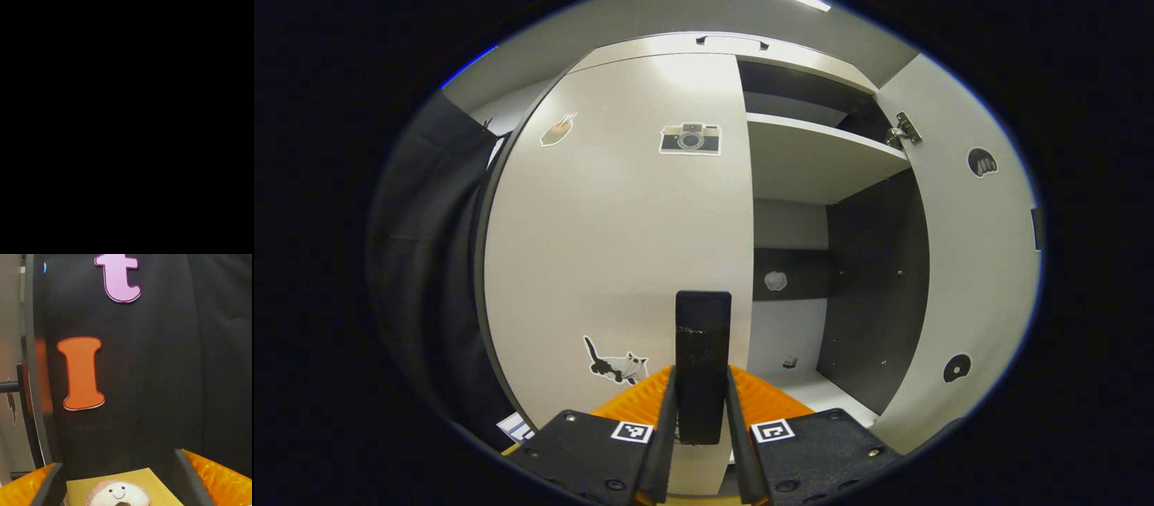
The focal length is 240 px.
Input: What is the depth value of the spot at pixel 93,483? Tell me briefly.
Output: Its depth is about 85.1 cm.
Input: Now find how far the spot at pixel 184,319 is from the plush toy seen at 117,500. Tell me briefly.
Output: Around 84.5 cm, point to point.
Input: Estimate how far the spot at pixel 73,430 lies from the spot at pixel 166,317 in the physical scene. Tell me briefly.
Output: I get 64.9 cm.
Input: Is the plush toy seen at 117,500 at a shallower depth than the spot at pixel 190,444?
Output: Yes.
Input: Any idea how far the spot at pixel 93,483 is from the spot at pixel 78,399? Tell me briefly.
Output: That's roughly 40.3 cm.
